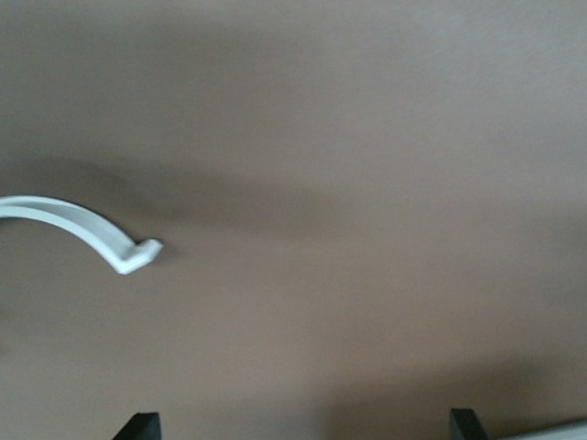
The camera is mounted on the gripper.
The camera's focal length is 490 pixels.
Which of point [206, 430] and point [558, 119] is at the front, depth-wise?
point [558, 119]

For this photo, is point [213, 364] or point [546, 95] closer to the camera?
point [546, 95]

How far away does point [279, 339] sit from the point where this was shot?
40.6 cm

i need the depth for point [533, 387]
42.0 cm

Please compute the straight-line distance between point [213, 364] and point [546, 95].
33.5 cm

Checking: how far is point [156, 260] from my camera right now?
38.1 cm

